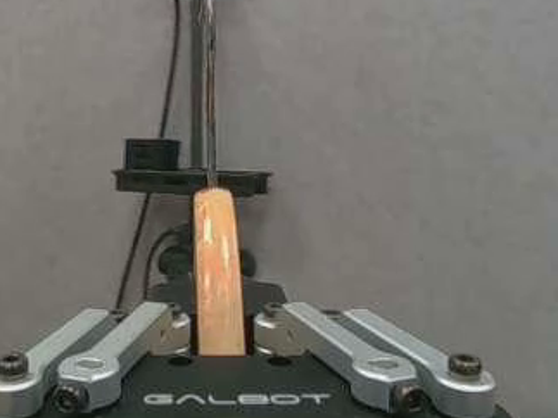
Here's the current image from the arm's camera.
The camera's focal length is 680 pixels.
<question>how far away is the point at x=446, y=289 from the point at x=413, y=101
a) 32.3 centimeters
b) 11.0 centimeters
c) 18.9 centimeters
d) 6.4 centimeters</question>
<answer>a</answer>
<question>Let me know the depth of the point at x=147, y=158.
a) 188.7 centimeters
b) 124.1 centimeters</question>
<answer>b</answer>
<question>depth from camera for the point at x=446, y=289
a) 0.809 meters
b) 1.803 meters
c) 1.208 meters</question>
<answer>c</answer>
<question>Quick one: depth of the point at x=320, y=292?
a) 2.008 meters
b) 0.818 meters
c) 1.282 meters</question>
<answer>c</answer>
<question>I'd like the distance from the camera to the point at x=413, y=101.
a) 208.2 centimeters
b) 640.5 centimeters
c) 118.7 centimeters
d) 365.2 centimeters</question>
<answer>c</answer>
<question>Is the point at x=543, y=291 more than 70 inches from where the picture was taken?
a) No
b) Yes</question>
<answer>a</answer>
